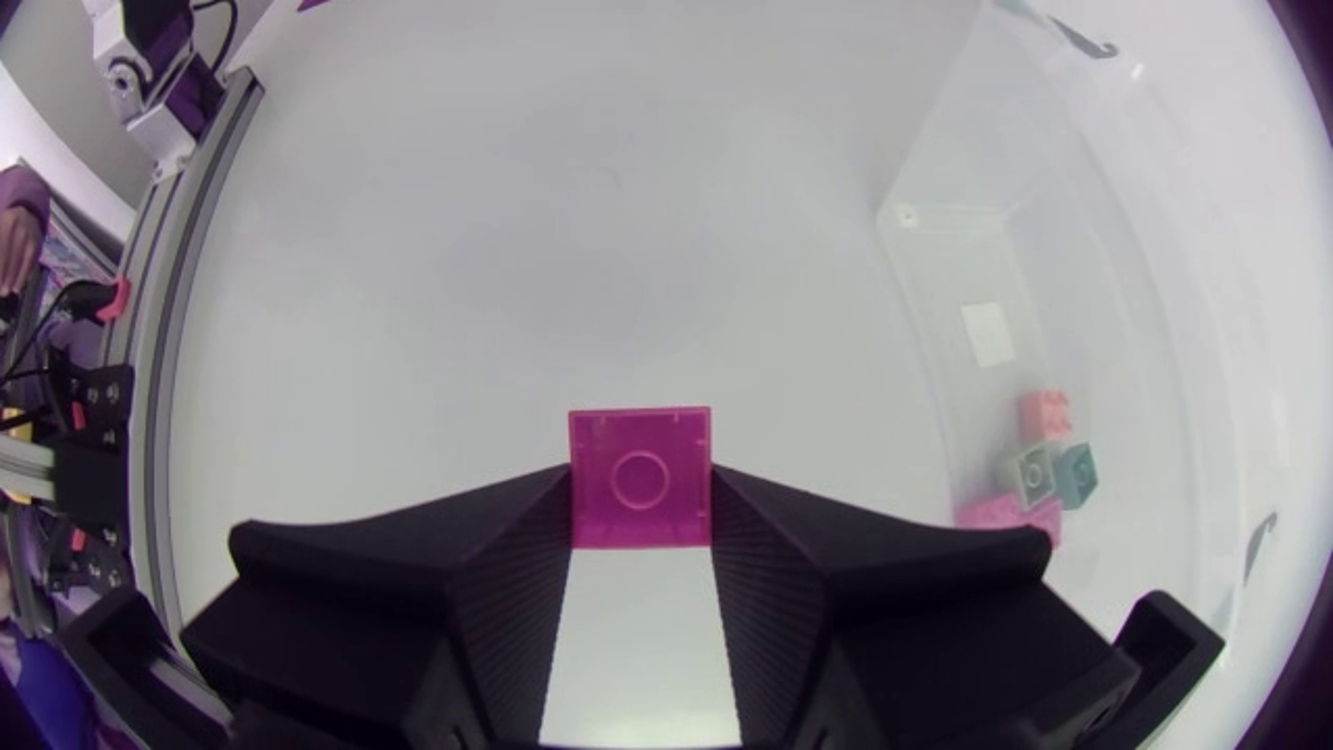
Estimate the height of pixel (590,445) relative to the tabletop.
116 millimeters
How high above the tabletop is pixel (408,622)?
172 millimeters
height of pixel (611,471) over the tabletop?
115 millimeters
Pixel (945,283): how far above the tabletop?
0 millimeters
